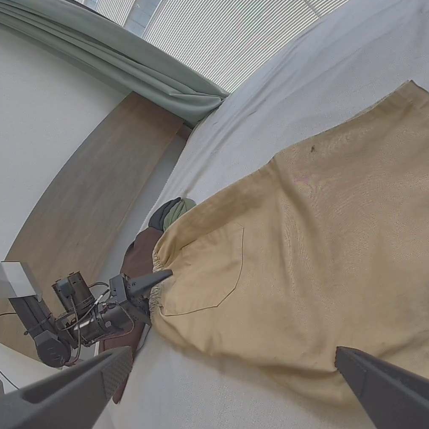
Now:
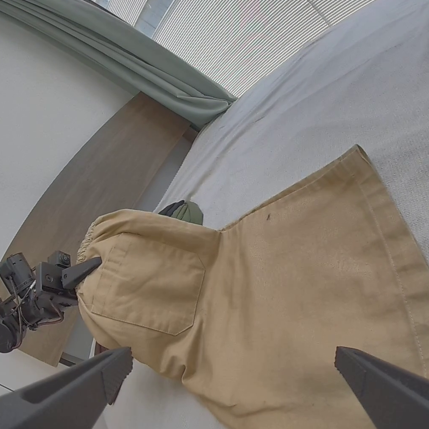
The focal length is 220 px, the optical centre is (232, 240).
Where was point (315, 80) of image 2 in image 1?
[307, 71]
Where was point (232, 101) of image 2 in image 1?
[225, 96]
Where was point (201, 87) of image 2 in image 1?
[193, 84]
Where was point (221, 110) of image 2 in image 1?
[214, 106]
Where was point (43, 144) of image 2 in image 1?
[37, 148]
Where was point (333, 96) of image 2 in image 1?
[326, 85]
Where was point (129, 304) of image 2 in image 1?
moved
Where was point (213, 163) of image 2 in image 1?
[209, 158]
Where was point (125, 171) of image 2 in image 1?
[121, 171]
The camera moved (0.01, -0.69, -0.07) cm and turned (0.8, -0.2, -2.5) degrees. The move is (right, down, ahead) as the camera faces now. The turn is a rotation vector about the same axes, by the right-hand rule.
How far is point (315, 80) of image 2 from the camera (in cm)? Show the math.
In image 1: (307, 71)
Lens distortion: too large to triangulate
Depth ≈ 42.5 cm
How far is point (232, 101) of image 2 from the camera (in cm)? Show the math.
In image 1: (225, 96)
Lens distortion: too large to triangulate
Depth ≈ 114.0 cm
